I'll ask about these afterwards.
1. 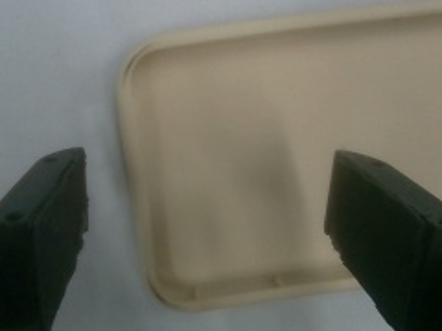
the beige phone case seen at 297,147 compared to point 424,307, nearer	Point 424,307
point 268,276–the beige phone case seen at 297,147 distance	4.5 cm
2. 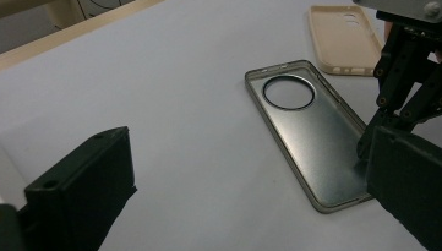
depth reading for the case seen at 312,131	24.2 cm
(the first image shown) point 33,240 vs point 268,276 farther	Point 268,276
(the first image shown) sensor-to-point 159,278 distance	13.2 cm
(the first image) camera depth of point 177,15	11.5 cm
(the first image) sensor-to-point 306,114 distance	12.9 cm
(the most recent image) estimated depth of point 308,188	20.2 cm
